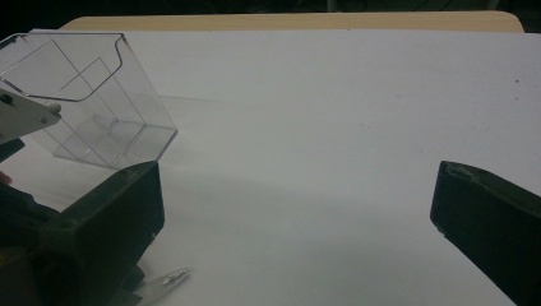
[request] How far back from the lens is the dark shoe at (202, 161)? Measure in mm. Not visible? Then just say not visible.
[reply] not visible
[request] Where in the image do you see the organizer, and how far from the camera (in mm)? Not visible? Then just say not visible.
[reply] (96, 101), 187 mm
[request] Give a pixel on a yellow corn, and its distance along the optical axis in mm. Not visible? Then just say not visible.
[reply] not visible
[request] At what distance from the camera does the surface at (68, 168) appear? Measure in mm.
[reply] 268 mm
